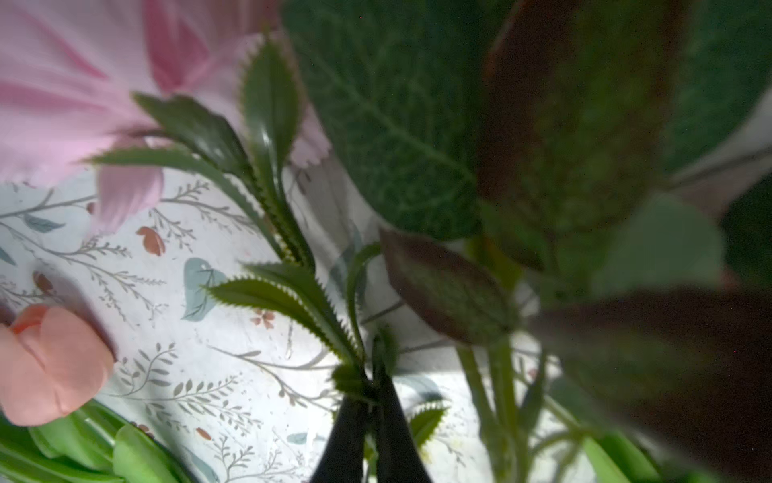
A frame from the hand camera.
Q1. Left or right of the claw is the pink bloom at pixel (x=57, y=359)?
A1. Left

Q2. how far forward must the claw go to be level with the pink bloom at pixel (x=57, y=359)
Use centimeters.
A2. ~1.3 cm

